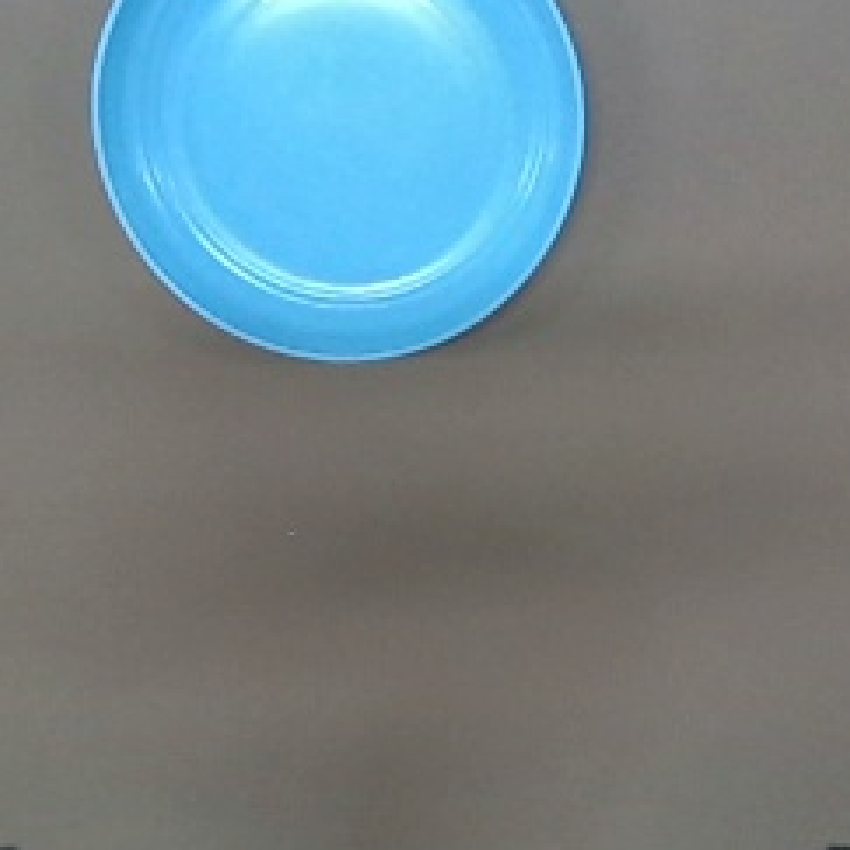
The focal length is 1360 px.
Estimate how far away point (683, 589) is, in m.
0.626
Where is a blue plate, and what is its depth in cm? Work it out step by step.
Pixel: (337, 85)
Opposite edges: (96, 113), (582, 113)
Span in pixels = 582 − 96 = 486 px
Physical span ≈ 19.6 cm
Distance from the camera = focal length × physical span ÷ span in pixels = 1360 × 19.6 ÷ 486 = 54.8 cm
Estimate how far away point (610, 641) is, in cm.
63.2
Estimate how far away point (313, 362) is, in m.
0.596
